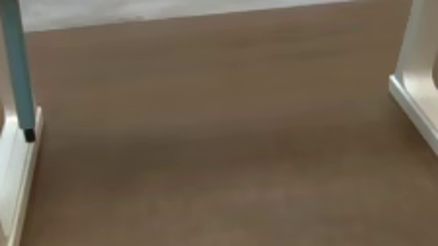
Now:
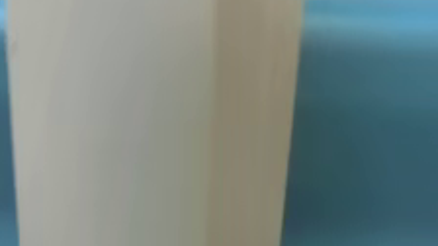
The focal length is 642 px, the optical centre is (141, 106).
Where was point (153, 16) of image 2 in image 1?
out of view
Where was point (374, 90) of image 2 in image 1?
out of view
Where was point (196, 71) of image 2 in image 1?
out of view
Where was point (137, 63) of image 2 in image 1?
out of view
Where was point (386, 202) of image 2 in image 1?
out of view
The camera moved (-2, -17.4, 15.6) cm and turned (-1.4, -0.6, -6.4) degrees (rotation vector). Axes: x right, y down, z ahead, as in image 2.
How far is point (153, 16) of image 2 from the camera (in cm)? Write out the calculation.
Same point in image 1: out of view, so can't triangulate
Estimated depth ≈ 5.8 cm
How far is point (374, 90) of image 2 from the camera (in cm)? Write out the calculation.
Same point in image 1: out of view, so can't triangulate
Estimated depth ≈ 9.4 cm
